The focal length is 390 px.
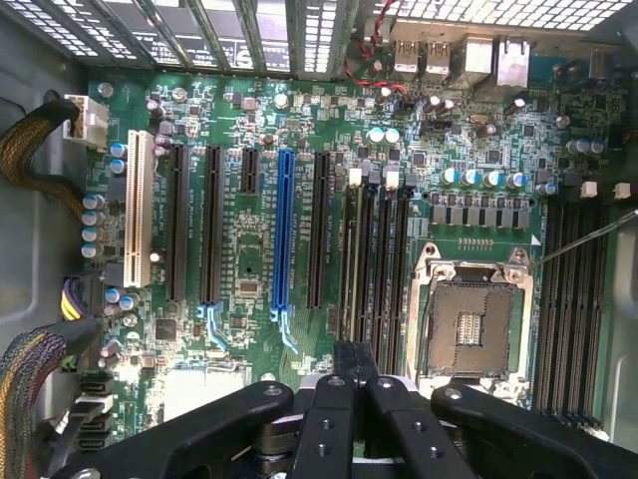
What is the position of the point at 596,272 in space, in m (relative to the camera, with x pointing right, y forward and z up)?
(0.171, 0.239, -0.018)

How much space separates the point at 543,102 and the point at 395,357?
177 mm

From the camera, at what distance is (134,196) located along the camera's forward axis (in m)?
0.209

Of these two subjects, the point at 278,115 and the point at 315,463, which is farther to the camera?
the point at 278,115

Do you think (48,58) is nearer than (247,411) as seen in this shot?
No

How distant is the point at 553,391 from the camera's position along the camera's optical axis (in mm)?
240

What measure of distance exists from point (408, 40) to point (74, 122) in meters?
0.175

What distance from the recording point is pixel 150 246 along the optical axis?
0.220 meters

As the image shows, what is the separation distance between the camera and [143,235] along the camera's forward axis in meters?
0.212

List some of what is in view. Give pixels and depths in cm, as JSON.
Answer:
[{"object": "square processor socket", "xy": [467, 324], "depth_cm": 23.6}]

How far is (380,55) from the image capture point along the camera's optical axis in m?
0.221

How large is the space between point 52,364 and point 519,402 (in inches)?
9.88

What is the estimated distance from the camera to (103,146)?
21.7 centimetres

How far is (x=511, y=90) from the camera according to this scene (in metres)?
0.209

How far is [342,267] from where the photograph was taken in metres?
0.230

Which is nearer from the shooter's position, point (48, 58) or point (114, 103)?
point (48, 58)

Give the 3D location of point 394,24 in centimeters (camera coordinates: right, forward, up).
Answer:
(3.8, 19.6, 11.1)

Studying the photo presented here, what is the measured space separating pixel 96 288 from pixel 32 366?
0.069 metres
